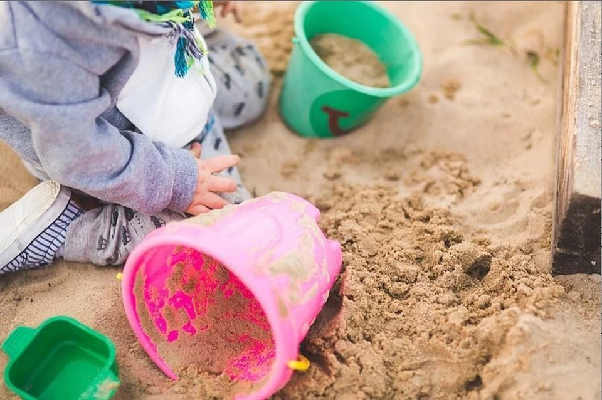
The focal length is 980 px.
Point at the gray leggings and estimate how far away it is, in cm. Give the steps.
Location: (228, 112)
Edges: (91, 261), (262, 57)
Apparent size = √((262 - 91)² + (261 - 57)²) = 266 px
Physical size ≈ 30.0 cm
Depth = focal length × physical size / apparent size = 980 × 30.0 / 266 = 110.5 cm
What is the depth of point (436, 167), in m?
1.182
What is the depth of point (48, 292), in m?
1.011
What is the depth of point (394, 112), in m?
1.247
